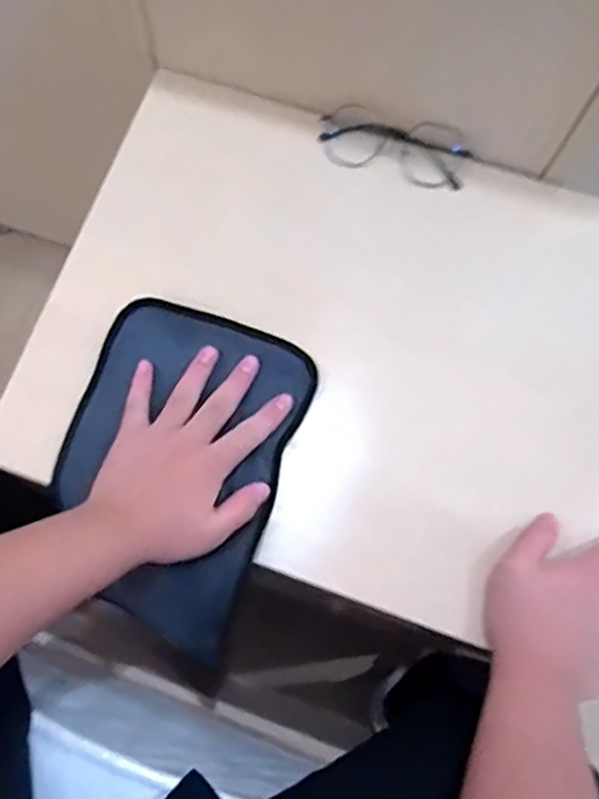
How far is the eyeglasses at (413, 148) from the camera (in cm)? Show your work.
Edges: (320, 123), (473, 158)
Actual size: about 14.0 cm
Size in pixels = sqrt((473 - 320)^2 + (158 - 123)^2) = 157 px
Focal length: about 670 px
Distance from the camera = focal length * actual size / size in pixels = 670 * 14.0 / 157 = 59.7 cm
